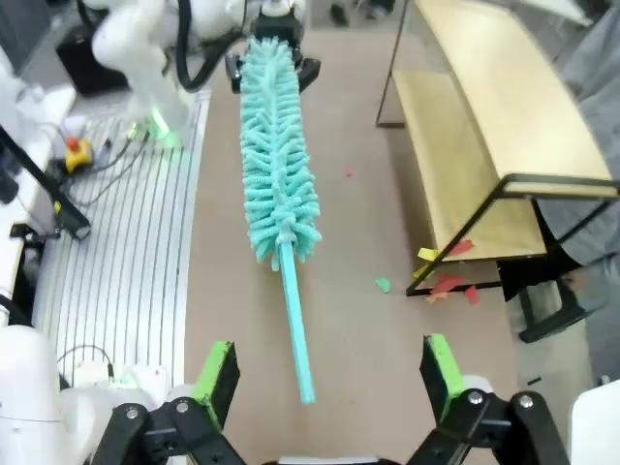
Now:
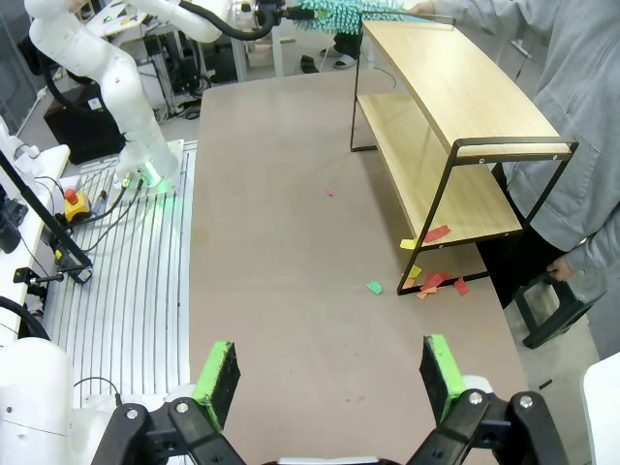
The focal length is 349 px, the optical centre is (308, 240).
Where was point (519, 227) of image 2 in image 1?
[544, 250]
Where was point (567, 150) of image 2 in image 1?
[614, 193]
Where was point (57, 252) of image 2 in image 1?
[56, 205]
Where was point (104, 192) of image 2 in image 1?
[108, 141]
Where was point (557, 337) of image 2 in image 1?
[553, 336]
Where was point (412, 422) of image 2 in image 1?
[401, 429]
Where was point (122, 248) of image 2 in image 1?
[124, 204]
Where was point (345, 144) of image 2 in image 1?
[371, 118]
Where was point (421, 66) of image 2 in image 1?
[474, 62]
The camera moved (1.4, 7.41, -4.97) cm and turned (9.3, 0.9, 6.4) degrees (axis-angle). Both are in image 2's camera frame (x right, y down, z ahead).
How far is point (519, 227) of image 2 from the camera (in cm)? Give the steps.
Match in image 1: (544, 250)
Lens distortion: too large to triangulate
Depth ~ 51.8 cm
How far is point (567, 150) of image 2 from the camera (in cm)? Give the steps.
Match in image 1: (614, 193)
Lens distortion: too large to triangulate
Depth ~ 36.5 cm
